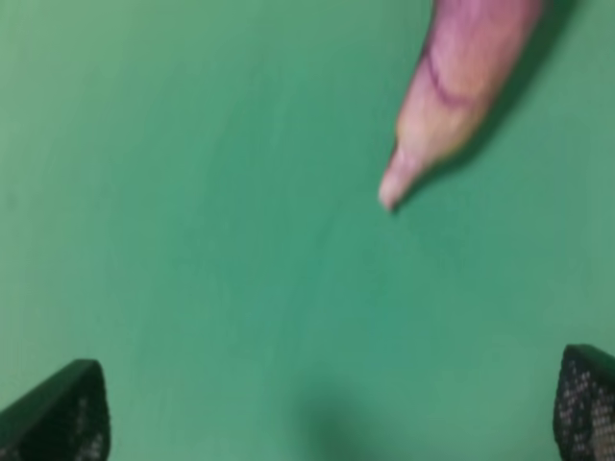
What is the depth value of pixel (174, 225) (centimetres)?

22.5 cm

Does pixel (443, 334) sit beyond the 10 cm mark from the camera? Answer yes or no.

Yes

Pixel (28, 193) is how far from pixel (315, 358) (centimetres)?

12.7 cm

